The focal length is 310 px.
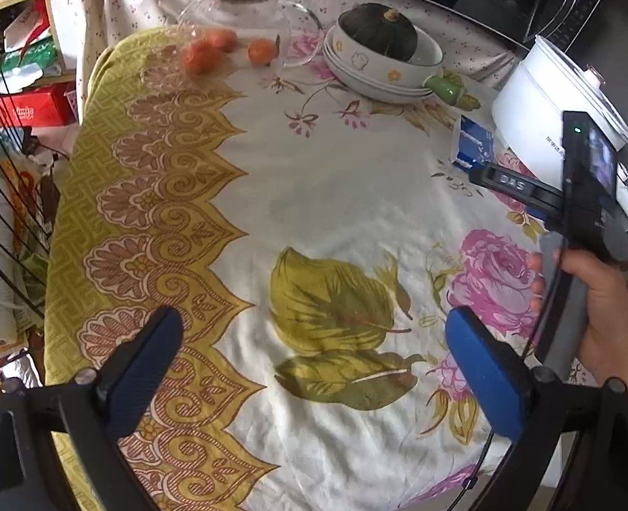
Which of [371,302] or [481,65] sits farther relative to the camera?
[481,65]

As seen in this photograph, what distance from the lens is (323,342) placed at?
227 mm

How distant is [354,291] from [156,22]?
0.475m

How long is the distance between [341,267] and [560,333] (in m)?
0.193

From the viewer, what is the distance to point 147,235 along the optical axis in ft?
0.729

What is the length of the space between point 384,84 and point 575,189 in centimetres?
24.7

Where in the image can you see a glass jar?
(241,2)

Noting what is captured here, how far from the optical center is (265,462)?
17.9 centimetres

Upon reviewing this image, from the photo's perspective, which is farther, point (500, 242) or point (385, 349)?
point (500, 242)

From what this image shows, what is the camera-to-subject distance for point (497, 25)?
35.4 centimetres

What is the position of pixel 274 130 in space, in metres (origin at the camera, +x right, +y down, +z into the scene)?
(-0.041, -0.127, 0.299)

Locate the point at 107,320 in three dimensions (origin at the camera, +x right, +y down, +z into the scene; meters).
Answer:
(-0.148, 0.051, 0.187)

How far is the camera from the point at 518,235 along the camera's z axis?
32.9 cm

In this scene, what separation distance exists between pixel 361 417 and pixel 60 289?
246 mm

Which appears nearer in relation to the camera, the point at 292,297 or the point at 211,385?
the point at 211,385

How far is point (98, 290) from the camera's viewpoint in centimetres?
19.2

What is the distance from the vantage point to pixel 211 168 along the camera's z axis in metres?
0.261

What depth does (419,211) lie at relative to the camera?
0.999 ft
